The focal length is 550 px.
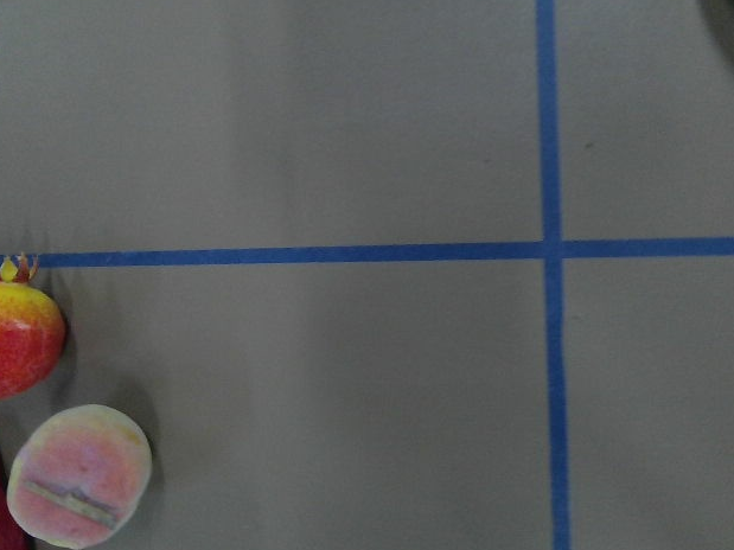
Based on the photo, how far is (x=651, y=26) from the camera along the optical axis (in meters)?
0.292

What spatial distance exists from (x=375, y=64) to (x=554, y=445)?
0.816 feet

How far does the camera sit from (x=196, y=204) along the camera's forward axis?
36.1 centimetres

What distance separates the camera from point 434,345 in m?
0.331

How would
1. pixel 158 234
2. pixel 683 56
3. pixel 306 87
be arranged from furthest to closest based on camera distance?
pixel 158 234 → pixel 306 87 → pixel 683 56

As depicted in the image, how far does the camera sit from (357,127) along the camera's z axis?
334mm

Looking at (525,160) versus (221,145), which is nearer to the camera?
(525,160)

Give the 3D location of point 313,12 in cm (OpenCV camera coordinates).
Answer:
(-3.3, -16.2, 33.6)

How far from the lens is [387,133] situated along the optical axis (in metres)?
0.330

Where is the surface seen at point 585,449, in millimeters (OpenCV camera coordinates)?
(125, 101, 316)

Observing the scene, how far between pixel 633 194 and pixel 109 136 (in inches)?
13.17

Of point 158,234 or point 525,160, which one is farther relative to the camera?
point 158,234

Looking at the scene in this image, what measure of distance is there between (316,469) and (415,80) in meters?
0.251

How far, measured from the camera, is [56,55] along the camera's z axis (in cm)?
37.9

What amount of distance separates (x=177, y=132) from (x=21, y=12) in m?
0.152

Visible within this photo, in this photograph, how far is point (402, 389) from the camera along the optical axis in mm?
337

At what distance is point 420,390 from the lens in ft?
1.098

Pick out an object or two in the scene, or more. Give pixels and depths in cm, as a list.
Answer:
- pomegranate [20, 340]: 35.0 cm
